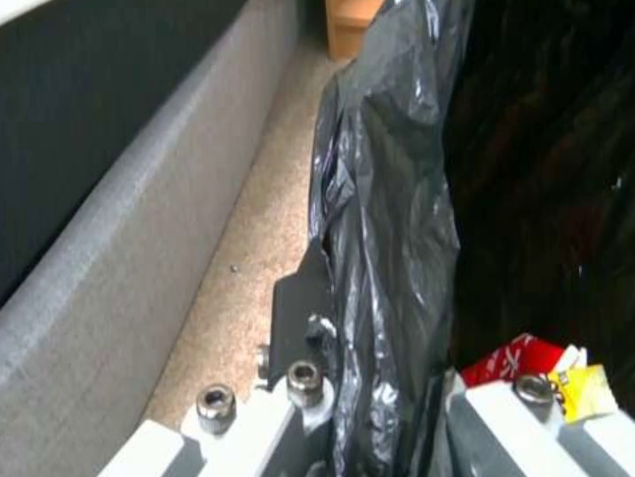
Measured point to point, the surface at column 204, row 335 and the surface at column 560, row 1 are 0.43 m apart.
The distance separating the surface at column 102, row 391 and the surface at column 55, row 104 is roughly 0.20 m.
The surface at column 19, row 200 and the surface at column 256, row 197 are 0.35 m apart.
In the comparison between the surface at column 560, row 1 and the surface at column 102, row 391, the closer to the camera is the surface at column 560, row 1.
The surface at column 55, row 104 appears at a camera distance of 0.33 m.
